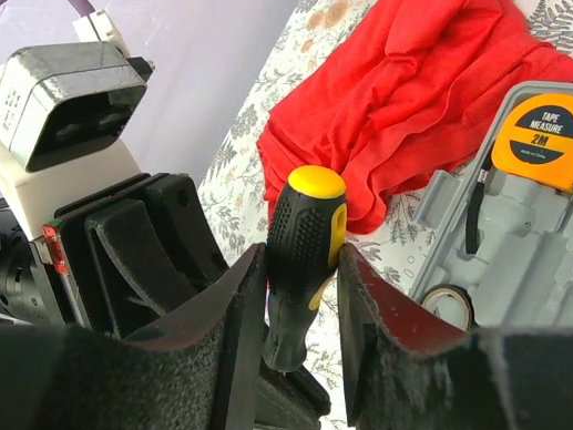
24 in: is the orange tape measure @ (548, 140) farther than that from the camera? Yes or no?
No
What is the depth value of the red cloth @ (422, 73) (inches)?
Roughly 15 in.
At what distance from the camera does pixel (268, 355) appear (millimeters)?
Close to 165 mm.
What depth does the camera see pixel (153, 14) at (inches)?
Roughly 23 in.
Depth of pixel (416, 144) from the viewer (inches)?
About 13 in.
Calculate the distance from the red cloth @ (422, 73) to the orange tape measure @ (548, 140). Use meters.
roughly 0.14 m
